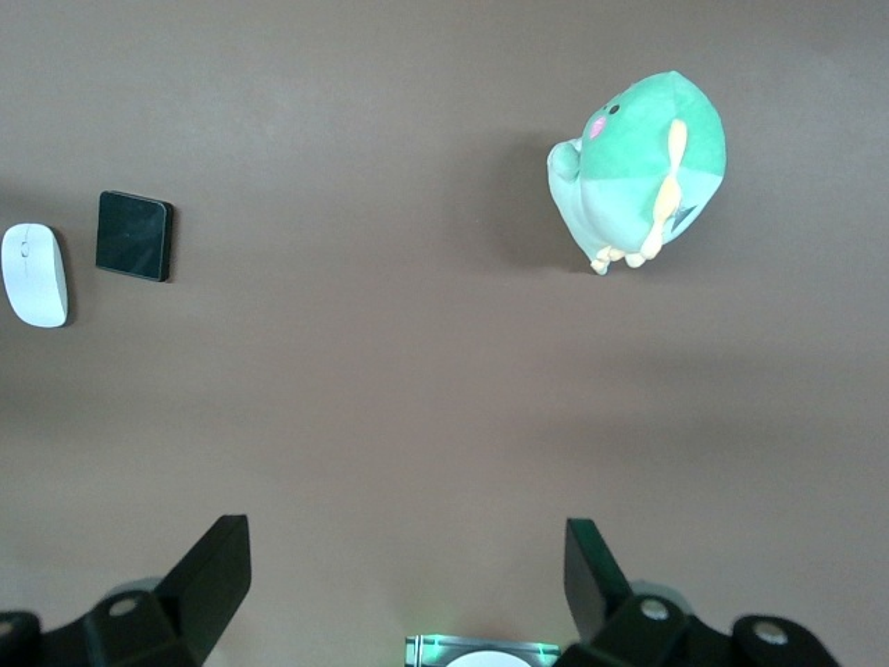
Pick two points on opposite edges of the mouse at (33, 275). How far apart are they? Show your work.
Physical size ≈ 11.4 cm
Edges: (25, 222), (42, 327)
Size in the image = √((42 - 25)² + (327 - 222)²) = 106 px
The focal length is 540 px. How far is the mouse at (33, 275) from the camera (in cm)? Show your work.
Depth = focal length × physical size / size in the image = 540 × 11.4 / 106 = 58.1 cm
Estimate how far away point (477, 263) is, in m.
0.568
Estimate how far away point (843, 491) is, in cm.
59.7
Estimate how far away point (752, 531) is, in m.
0.614
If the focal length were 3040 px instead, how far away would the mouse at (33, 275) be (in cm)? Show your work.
Depth = focal length × physical size / size in the image = 3040 × 11.4 / 106 = 326.9 cm
